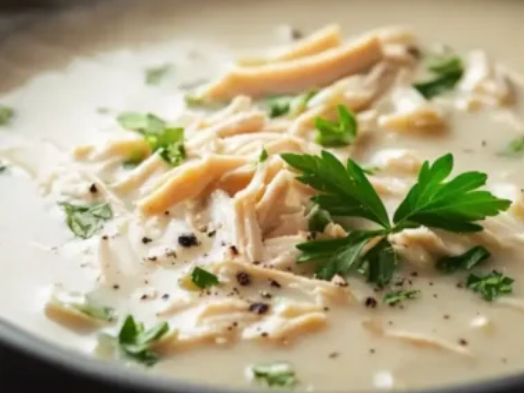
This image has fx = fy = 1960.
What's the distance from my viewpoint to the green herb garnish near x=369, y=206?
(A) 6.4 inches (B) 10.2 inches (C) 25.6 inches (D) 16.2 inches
D
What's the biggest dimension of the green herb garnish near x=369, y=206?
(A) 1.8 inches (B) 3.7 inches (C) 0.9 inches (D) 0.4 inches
A
